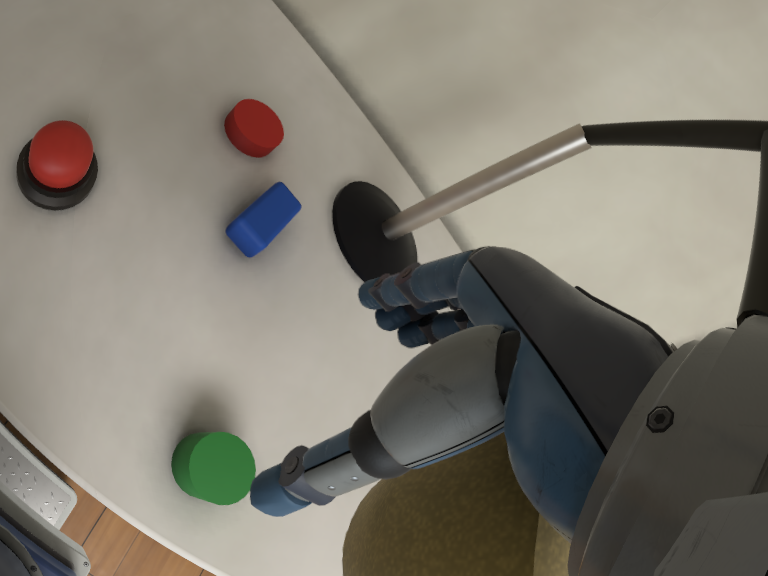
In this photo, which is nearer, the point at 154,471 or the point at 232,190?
the point at 154,471

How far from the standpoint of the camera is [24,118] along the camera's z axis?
0.859 feet

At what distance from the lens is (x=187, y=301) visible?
37.4 centimetres

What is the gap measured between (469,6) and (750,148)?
0.565 m

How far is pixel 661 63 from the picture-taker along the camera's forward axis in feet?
1.720

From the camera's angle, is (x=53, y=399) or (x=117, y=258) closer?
(x=53, y=399)

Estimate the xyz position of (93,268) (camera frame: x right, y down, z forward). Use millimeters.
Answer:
(-271, -18, 303)

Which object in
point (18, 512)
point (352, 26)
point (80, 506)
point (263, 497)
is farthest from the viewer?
point (80, 506)

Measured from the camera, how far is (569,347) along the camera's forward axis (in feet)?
0.216

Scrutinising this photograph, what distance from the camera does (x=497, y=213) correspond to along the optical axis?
2.793 feet

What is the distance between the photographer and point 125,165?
13.87 inches

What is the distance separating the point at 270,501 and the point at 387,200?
2.069 ft

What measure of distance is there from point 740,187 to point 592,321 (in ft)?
2.993

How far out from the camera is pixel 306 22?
0.698 meters

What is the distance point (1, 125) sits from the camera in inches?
9.45

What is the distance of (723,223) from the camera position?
0.649m

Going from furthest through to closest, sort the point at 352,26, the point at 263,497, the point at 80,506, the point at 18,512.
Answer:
the point at 80,506
the point at 352,26
the point at 18,512
the point at 263,497

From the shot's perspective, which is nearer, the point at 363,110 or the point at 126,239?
the point at 126,239

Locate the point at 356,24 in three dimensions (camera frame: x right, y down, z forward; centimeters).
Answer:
(-5.5, -52.8, 67.7)

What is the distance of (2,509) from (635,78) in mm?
1059

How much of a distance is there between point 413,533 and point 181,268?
36.3cm

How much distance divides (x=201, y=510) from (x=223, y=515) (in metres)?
0.024

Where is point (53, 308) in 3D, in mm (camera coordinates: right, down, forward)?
(-288, 18, 263)
